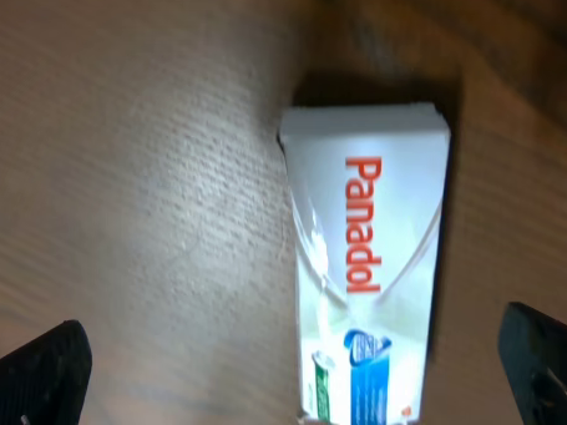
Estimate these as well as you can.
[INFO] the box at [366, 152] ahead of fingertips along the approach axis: 4.3 centimeters
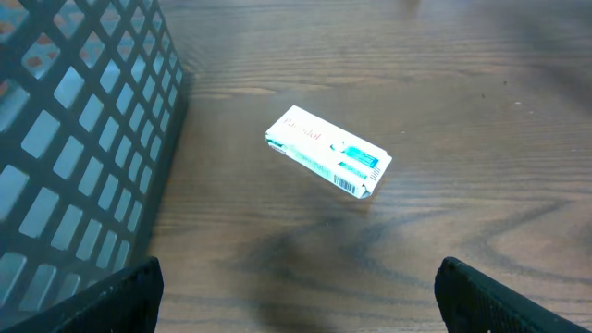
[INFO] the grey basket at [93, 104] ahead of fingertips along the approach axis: 13.0 centimeters
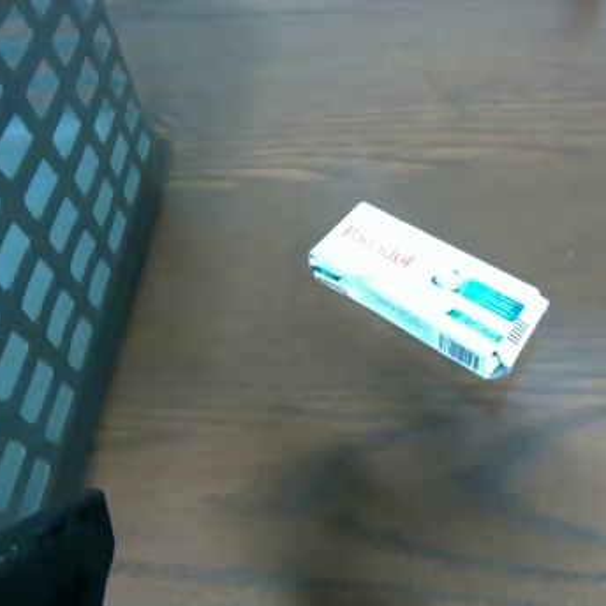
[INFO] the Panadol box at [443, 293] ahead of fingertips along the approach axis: 21.0 centimeters
